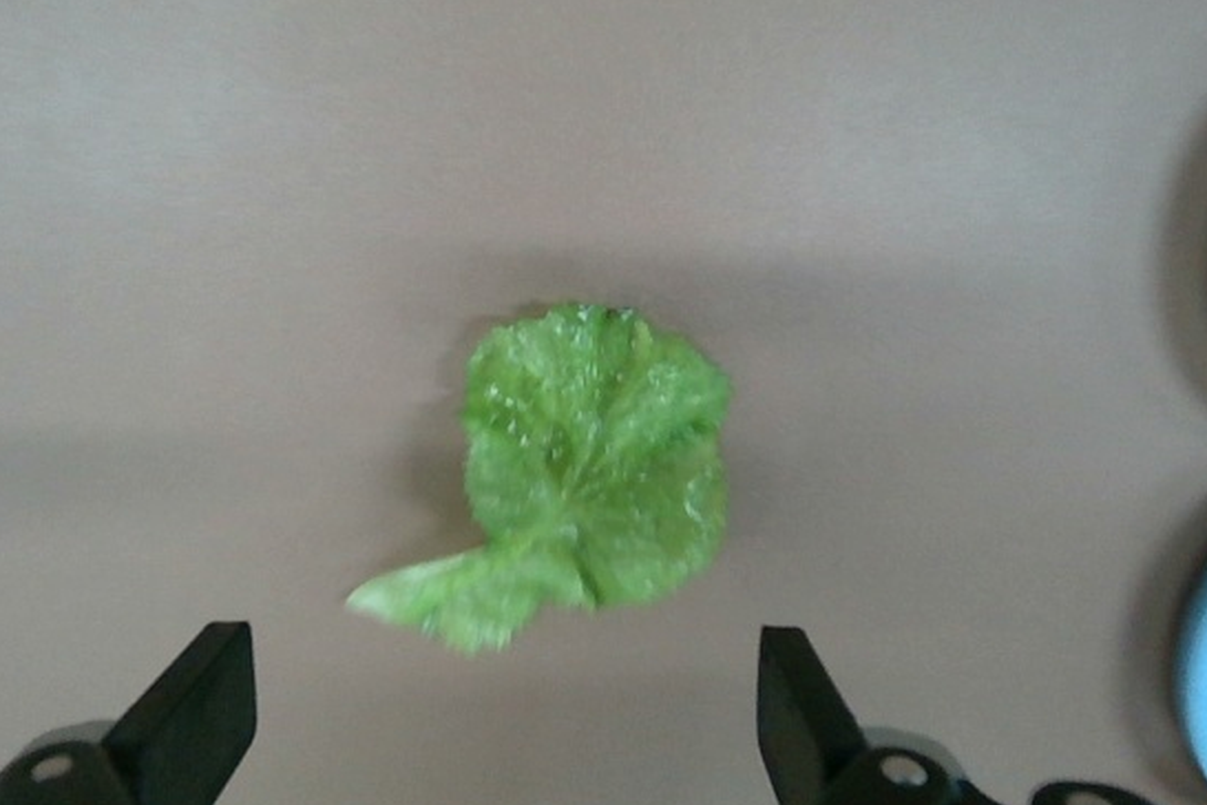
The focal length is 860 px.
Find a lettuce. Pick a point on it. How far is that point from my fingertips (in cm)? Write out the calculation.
Where the fingertips would meet: at (505, 674), depth ≈ 16.4 cm
Lettuce: at (597, 476), depth ≈ 33.8 cm
Ahead = object depth − fingertip depth = 33.8 − 16.4 = 17.4 cm
Right of the fingertips ≈ 2.5 cm
Down from the fingertips ≈ -1.2 cm
Distance = √(ahead² + right² + down²) = √(17.4² + 2.5² + (-1.2)²) = 17.6 cm
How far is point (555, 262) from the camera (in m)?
0.335
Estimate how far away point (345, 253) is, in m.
0.321
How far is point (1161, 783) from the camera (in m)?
0.430
